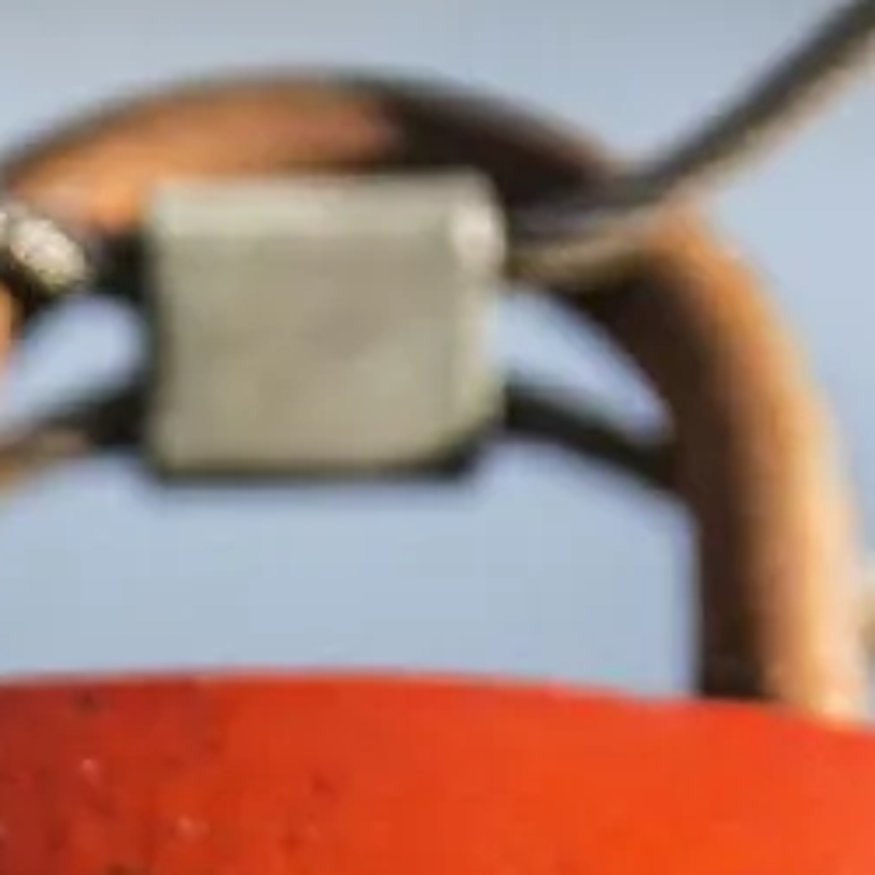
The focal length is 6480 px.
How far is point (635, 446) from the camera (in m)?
0.212
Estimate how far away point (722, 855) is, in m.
0.187
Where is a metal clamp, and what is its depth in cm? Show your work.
Pixel: (323, 323)
Edge pixels: (152, 358), (502, 281)
Size in the image = sqrt((502 - 152)**2 + (358 - 281)**2) = 358 px
True size ~ 1.2 cm
Depth = focal length * true size / size in the image = 6480 * 1.2 / 358 = 21.7 cm
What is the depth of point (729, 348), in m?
0.209
